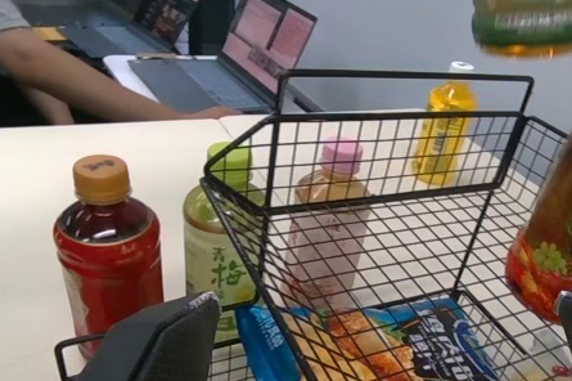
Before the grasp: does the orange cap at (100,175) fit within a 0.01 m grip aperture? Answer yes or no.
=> No
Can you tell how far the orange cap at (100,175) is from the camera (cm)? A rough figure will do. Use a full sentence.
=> Seen from the camera, the orange cap at (100,175) lies at a depth of 28 cm.
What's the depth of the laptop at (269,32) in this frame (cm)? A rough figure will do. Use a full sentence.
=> In camera coordinates, the laptop at (269,32) has a depth of 115 cm.
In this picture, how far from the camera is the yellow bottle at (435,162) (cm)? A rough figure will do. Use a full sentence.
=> The camera is separated from the yellow bottle at (435,162) by 66 cm.
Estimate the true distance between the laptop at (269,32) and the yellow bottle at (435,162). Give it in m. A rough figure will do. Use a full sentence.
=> Measured in 3D, the distance from the laptop at (269,32) to the yellow bottle at (435,162) is 0.69 m.
